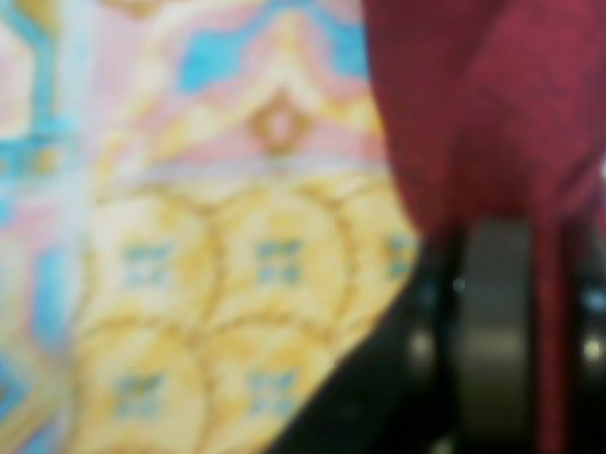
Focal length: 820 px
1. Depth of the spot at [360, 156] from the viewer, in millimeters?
Somewhere near 179 millimeters.
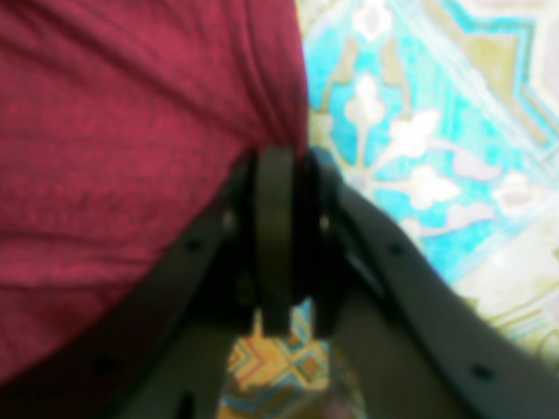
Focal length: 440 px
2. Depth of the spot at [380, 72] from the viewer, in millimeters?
Somewhere near 138 millimeters.
